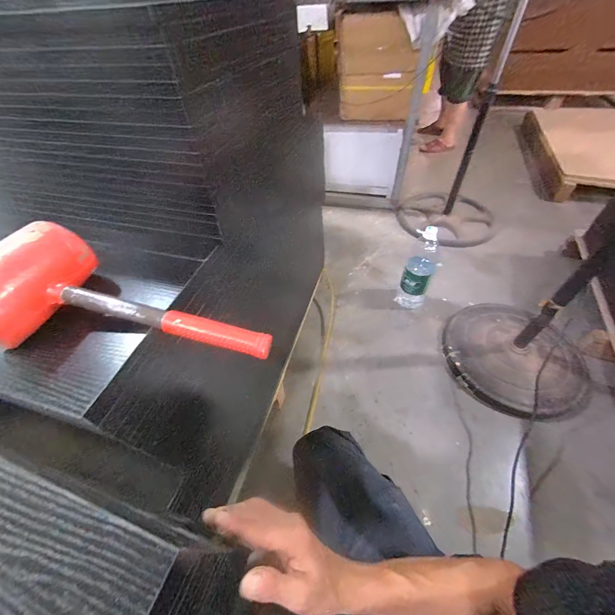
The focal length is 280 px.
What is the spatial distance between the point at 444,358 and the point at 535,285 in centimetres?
50.9

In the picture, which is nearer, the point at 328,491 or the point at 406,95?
the point at 328,491

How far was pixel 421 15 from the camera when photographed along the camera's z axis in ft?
3.89

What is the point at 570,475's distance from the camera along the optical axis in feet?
2.55

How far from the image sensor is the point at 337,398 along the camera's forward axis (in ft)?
3.17

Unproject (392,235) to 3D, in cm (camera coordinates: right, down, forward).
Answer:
(45.0, -37.9, 150.3)

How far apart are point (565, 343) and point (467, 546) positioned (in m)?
0.75

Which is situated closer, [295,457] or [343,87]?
[295,457]

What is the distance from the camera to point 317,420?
0.93m

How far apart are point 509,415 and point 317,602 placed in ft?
2.70

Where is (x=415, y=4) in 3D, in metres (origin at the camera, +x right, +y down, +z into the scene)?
(0.453, -1.267, 1.189)

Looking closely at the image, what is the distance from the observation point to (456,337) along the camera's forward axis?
1033mm

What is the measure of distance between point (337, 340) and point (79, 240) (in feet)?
2.73

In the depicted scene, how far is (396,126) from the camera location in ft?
4.79

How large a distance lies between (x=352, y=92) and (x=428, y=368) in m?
1.43

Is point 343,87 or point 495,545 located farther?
point 343,87

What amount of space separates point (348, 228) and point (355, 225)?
0.126 ft

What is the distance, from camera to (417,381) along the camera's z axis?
0.93 meters

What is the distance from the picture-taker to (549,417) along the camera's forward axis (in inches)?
32.28

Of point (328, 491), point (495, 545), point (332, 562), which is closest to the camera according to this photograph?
point (332, 562)

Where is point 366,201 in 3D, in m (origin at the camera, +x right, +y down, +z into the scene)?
(0.383, -0.693, 1.860)

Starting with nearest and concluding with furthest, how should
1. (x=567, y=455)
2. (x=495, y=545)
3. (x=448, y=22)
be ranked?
1. (x=495, y=545)
2. (x=567, y=455)
3. (x=448, y=22)

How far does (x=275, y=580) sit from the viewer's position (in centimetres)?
26.9
